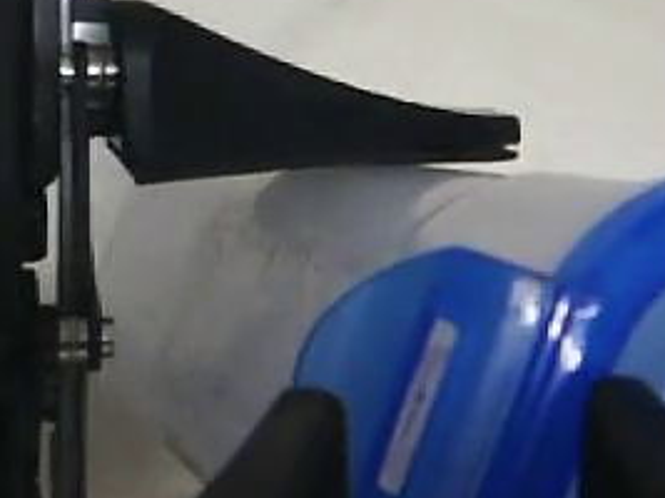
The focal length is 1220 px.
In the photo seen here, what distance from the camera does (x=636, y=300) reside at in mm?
110

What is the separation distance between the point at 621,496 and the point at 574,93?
0.602ft

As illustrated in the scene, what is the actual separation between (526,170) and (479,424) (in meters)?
0.165

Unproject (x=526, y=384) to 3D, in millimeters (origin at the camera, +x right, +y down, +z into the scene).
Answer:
(17, 12, 108)

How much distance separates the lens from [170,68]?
136 mm

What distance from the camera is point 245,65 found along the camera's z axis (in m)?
0.139

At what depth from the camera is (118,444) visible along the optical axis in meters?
0.269

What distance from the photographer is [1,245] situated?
0.134 meters

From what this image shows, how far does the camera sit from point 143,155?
5.40 inches

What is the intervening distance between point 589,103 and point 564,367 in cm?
17.1

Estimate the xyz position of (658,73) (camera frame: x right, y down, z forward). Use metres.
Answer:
(0.073, -0.039, 0.268)

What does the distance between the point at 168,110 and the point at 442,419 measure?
1.91 inches

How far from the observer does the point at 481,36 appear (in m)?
0.268

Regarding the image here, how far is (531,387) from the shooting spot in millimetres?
108

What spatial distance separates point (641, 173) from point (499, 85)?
0.122 ft

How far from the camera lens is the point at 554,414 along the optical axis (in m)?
0.108

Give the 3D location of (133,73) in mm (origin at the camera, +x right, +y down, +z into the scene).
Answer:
(-22, -19, 134)
